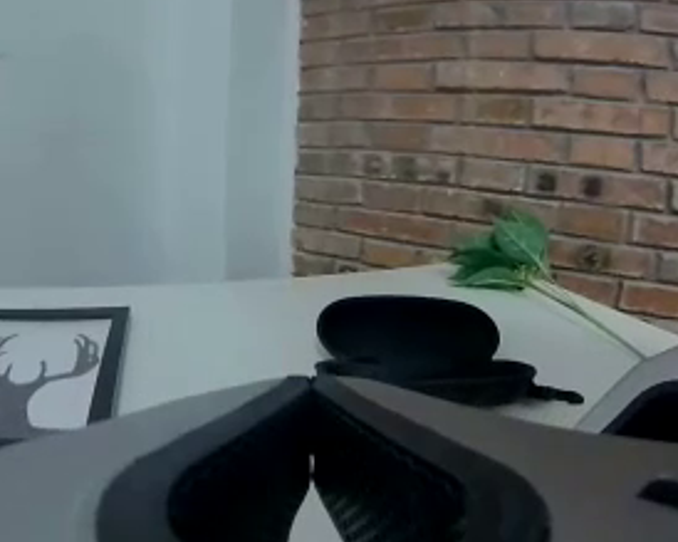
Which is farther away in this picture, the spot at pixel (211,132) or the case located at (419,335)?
the spot at pixel (211,132)
